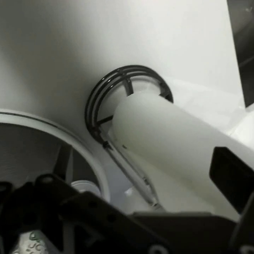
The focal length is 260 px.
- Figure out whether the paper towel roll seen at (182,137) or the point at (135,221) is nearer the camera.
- The point at (135,221)
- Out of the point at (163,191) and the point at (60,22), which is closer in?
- The point at (163,191)
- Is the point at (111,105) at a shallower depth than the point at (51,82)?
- No
